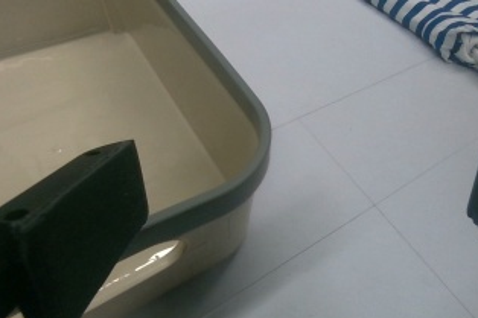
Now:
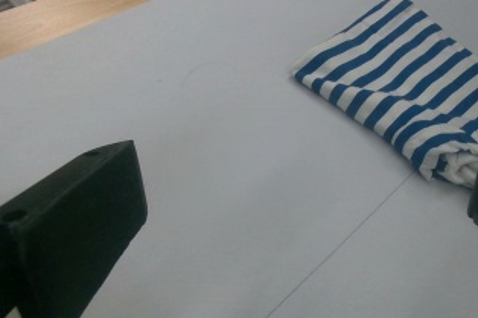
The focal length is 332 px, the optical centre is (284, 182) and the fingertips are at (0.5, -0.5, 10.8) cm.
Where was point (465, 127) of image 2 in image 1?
out of view
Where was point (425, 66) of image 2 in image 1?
out of view
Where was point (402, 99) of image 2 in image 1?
[431, 3]
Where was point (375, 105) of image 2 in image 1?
[412, 6]
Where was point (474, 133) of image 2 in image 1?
out of view
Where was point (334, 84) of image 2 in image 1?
out of view
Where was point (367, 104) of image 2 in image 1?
[406, 5]
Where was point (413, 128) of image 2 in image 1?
[438, 19]
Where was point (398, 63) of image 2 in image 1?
out of view
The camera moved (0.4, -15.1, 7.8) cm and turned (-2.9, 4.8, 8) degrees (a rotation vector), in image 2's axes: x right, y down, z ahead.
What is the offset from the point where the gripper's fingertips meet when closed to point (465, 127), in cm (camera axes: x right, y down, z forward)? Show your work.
In image 1: out of view, so can't triangulate
Estimated depth ~ 23.9 cm
Right of the camera ~ 13.1 cm
Down from the camera ~ -4.1 cm
Offset = (right, down, depth) - fingertips = (13.1, -4.1, 23.9) - (0.5, -0.5, 10.8) = (12.6, -3.6, 13.1) cm
Between the fingers? no
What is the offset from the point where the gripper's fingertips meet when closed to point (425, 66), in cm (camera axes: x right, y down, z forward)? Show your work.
In image 1: out of view, so can't triangulate
Estimated depth ~ 29.1 cm
Right of the camera = (x - centre x) * depth / focal length = (425 - 284) * 29.1 / 332 = 12.4 cm
Down from the camera = (y - centre y) * depth / focal length = (66 - 182) * 29.1 / 332 = -10.2 cm
Offset = (right, down, depth) - fingertips = (12.4, -10.2, 29.1) - (0.5, -0.5, 10.8) = (11.9, -9.7, 18.3) cm
Between the fingers? no
